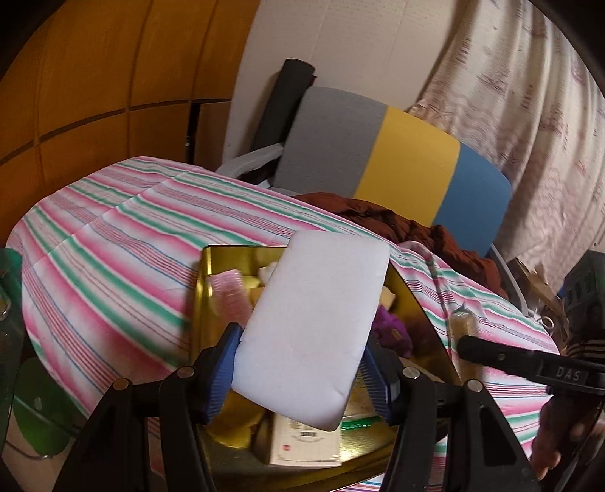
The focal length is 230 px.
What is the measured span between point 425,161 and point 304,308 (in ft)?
3.356

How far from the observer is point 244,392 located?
3.38 inches

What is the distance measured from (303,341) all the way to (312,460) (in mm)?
109

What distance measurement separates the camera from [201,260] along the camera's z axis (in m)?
0.252

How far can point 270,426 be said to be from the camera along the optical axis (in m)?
0.146

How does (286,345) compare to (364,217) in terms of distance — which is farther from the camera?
(364,217)

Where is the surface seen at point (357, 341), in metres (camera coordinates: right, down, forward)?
(0.025, 0.032, 0.090)

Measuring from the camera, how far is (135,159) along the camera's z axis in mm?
557

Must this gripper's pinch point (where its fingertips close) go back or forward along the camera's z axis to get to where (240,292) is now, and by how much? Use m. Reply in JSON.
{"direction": "forward", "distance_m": 0.097}

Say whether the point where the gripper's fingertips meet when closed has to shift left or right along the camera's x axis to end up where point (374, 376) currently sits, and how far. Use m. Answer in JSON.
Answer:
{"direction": "right", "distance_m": 0.030}

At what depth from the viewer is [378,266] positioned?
0.109 m

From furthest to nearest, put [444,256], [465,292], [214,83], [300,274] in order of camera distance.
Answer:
[214,83] > [444,256] > [465,292] > [300,274]

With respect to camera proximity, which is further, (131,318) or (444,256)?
(444,256)

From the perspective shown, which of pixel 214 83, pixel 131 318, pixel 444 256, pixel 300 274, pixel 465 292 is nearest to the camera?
pixel 300 274

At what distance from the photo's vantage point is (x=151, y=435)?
0.134 meters

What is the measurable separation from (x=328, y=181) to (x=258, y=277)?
2.580 feet

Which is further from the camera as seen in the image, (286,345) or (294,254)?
(294,254)

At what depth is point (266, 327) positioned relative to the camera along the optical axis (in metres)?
0.097

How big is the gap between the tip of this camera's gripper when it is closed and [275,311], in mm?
34

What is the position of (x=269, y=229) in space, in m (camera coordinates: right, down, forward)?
(-0.051, -0.062, 0.419)

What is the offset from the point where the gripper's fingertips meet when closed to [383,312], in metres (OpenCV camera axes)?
(0.103, 0.023, 0.130)

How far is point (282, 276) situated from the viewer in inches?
4.39

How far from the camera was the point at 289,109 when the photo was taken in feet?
3.124

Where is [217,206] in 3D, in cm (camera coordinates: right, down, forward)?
(-16.0, -11.5, 44.0)

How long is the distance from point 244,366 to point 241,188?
0.505 m

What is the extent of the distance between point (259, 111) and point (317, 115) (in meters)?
0.482

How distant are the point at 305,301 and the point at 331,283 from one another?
0.015 metres
